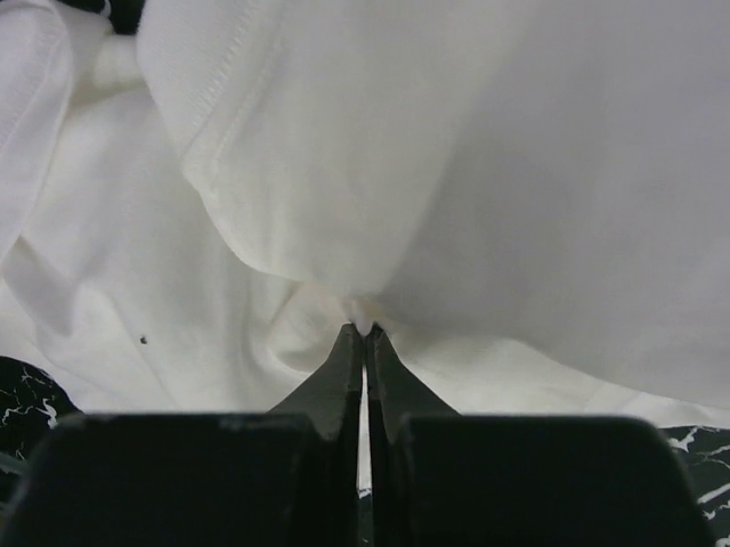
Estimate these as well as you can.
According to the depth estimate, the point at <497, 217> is 13.0cm from the camera.
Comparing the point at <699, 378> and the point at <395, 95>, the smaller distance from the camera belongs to the point at <395, 95>.
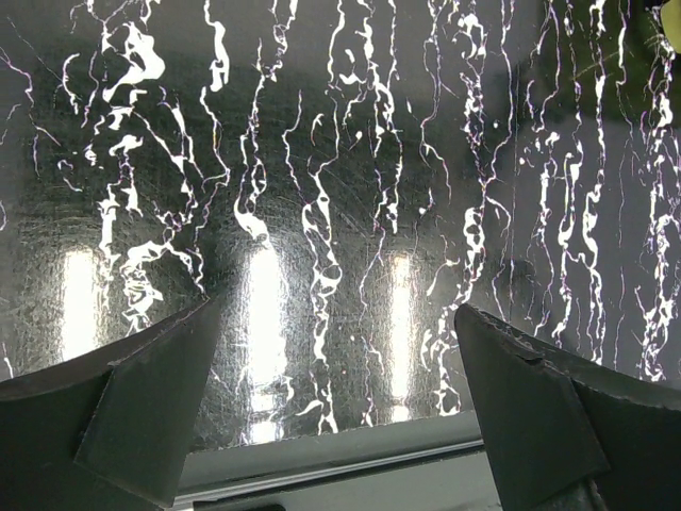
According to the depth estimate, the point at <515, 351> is 10.0cm from the camera.
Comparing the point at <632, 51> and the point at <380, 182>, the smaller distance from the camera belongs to the point at <380, 182>.
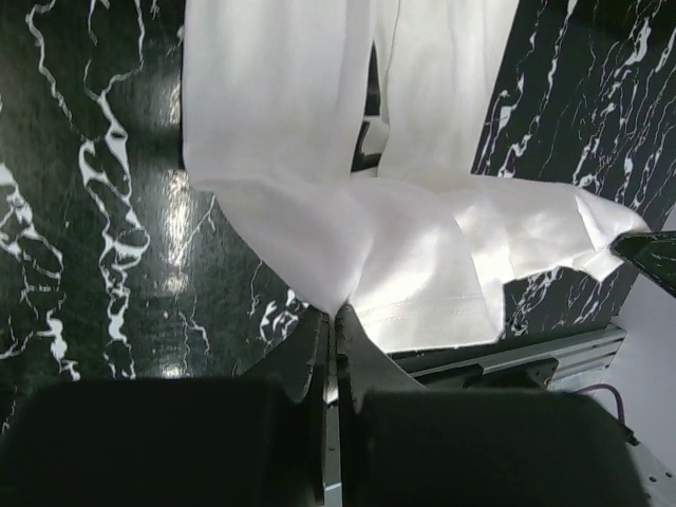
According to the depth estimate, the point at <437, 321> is 16.7cm from the camera.
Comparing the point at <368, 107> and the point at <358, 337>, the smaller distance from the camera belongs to the point at <358, 337>.
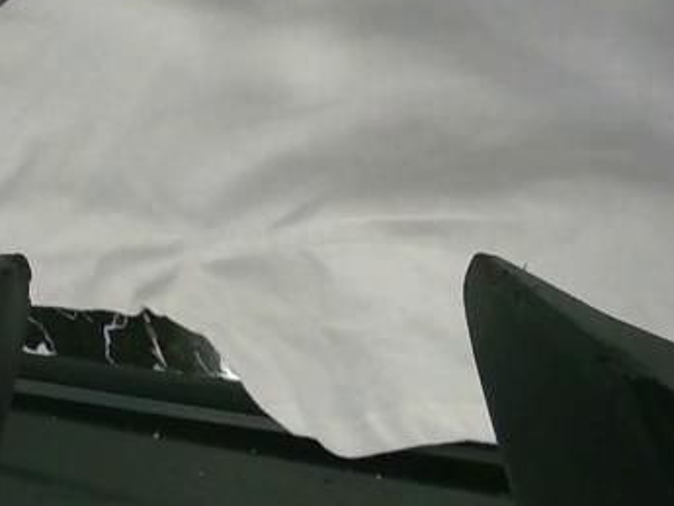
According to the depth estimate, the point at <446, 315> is 26.4cm from the camera.
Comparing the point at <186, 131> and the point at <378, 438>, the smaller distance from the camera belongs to the point at <186, 131>.
